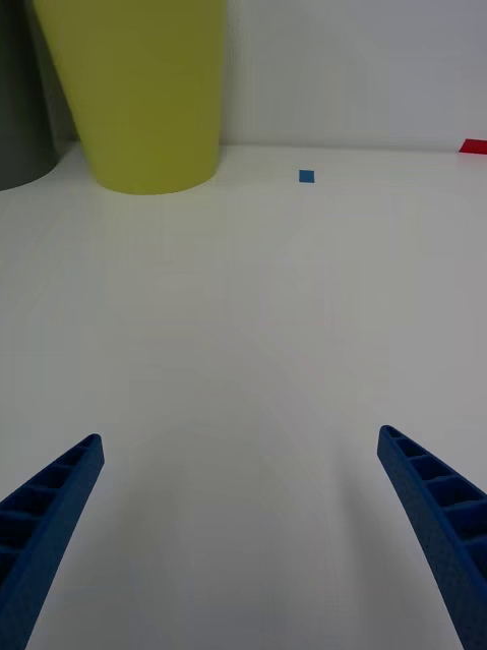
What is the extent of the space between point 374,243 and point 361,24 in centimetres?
29.8

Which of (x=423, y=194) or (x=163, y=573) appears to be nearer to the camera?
(x=163, y=573)

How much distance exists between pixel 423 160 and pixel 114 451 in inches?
21.55

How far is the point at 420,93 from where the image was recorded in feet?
1.72

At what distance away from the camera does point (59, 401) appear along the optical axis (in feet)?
0.79

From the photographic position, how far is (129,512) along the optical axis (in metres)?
0.19

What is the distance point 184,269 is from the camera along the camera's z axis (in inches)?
13.62

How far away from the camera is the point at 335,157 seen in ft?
1.81

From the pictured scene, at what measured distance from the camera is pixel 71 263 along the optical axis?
35.0 cm

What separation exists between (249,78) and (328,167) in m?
0.15

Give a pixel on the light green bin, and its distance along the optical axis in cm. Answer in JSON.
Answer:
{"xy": [140, 93], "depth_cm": 37.9}

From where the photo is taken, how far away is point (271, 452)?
0.22 m

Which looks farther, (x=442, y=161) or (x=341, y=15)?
(x=442, y=161)

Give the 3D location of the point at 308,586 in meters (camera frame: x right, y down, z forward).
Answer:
(0.028, 0.113, 0.171)

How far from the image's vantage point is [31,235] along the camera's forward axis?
1.262 ft

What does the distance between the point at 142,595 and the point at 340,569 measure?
0.284ft

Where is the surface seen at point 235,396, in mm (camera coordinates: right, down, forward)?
(-5, 44, 247)

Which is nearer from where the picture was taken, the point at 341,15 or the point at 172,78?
the point at 172,78
